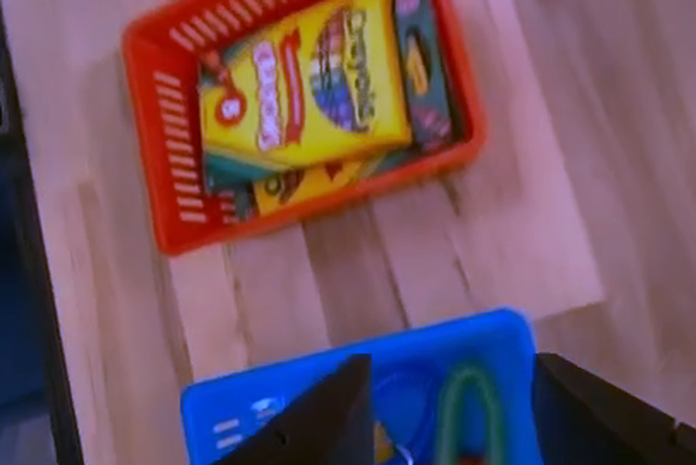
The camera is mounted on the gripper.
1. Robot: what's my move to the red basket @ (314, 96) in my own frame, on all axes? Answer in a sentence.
Shift 5.2 centimetres left, 4.5 centimetres up and 15.6 centimetres forward.
